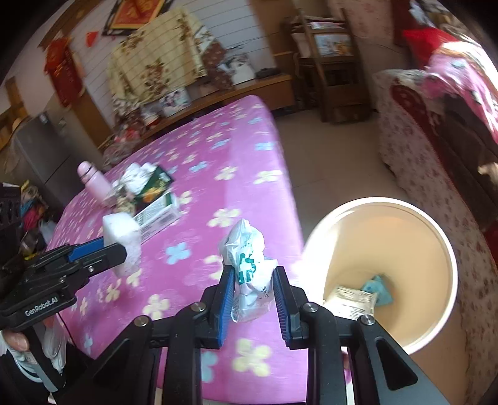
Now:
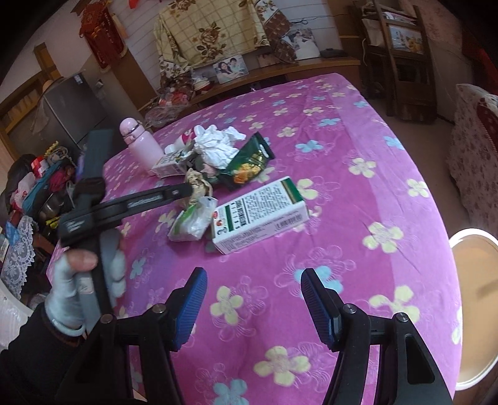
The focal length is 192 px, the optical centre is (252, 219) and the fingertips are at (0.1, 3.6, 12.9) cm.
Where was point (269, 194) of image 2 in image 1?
[156, 204]
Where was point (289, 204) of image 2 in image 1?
[163, 208]
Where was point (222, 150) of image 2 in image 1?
[138, 181]
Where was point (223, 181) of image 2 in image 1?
[139, 202]
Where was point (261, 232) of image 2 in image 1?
[151, 228]
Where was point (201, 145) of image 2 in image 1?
[123, 180]
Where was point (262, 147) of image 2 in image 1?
[163, 174]
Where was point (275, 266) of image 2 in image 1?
[158, 247]
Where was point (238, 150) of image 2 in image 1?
[148, 180]
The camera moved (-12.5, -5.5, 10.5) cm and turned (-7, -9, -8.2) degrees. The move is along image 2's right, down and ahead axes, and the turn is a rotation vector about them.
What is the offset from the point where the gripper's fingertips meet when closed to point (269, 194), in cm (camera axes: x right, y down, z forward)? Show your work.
Match in image 1: (156, 204)
Lens distortion: too large to triangulate
Depth ≈ 20.8 cm
Right of the camera = (x - centre x) * depth / focal length = (269 - 252) * 20.8 / 192 = 1.8 cm
Down from the camera = (y - centre y) * depth / focal length = (194 - 219) * 20.8 / 192 = -2.7 cm
From the fingertips = (right, down, depth) - fingertips = (1.8, -2.7, 20.8) - (0.1, 3.6, 12.9) = (1.7, -6.3, 7.9) cm
Would the fingertips close on that exact spot? no
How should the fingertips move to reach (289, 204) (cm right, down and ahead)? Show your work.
Match in image 1: (163, 208)
Lens distortion: too large to triangulate
Depth ≈ 18.8 cm
Right of the camera = (x - centre x) * depth / focal length = (289 - 252) * 18.8 / 192 = 3.6 cm
Down from the camera = (y - centre y) * depth / focal length = (204 - 219) * 18.8 / 192 = -1.5 cm
From the fingertips = (right, down, depth) - fingertips = (3.6, -1.5, 18.8) - (0.1, 3.6, 12.9) = (3.5, -5.1, 5.9) cm
Would the fingertips close on that exact spot? no
